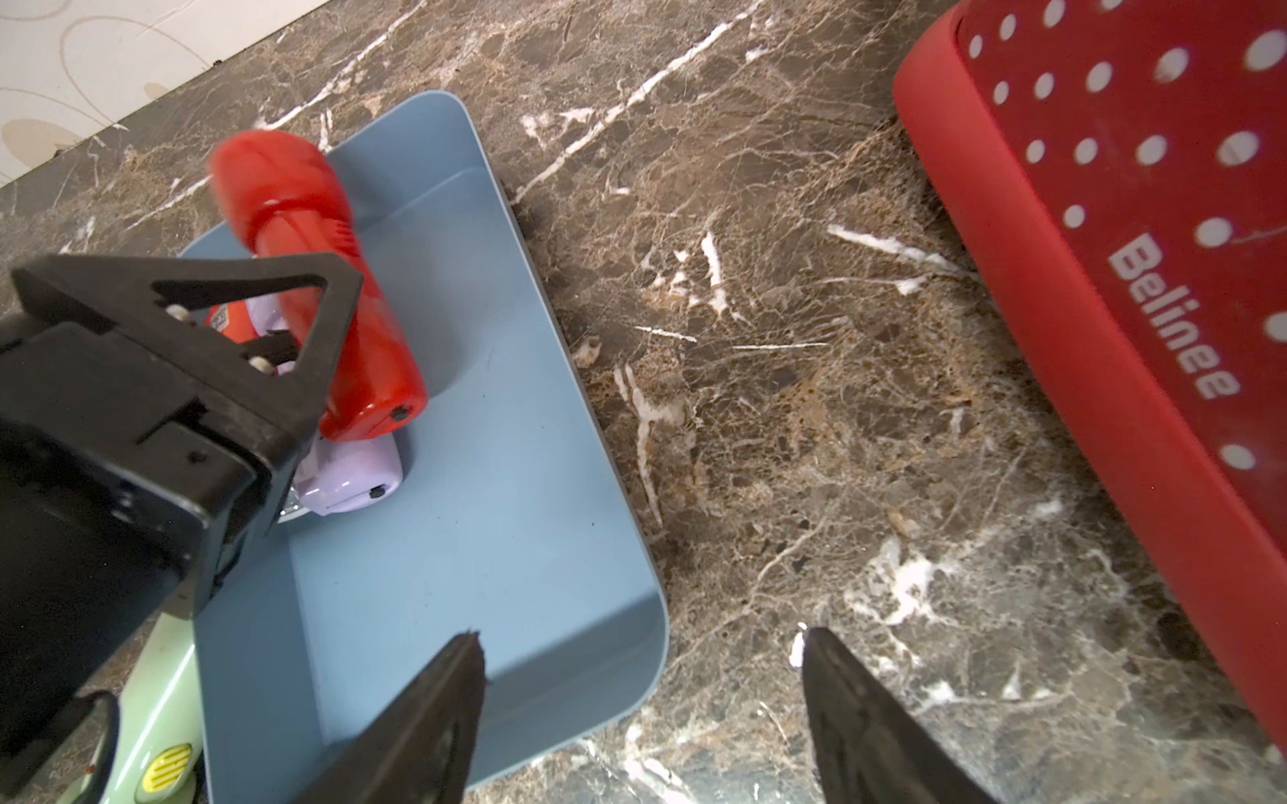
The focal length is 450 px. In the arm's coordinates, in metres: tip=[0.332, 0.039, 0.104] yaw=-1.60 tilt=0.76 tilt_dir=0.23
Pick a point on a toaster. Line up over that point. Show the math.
Toaster: pixel (1149, 243)
Going straight down, the gripper lands at: (698, 596)
Offset right in the image ~ 0.129 m
Offset up in the image ~ 0.094 m
Image right, in the arm's axes = (cos(yaw), sin(yaw)) = (cos(-1.60), sin(-1.60)) = (-0.029, -1.000)
Image up, in the arm's axes = (-sin(yaw), cos(yaw)) = (1.000, -0.029)
Move = offset right * image right + offset up * image up = 0.129 * (-0.029, -1.000) + 0.094 * (1.000, -0.029) = (0.090, -0.132) m
New position = tip + move = (0.332, 0.039) + (0.090, -0.132) = (0.422, -0.093) m
Distance to move = sqrt(0.090**2 + (-0.132)**2) = 0.160 m
Lined up to begin with (within 0.02 m)? 0.160 >= 0.02, so no
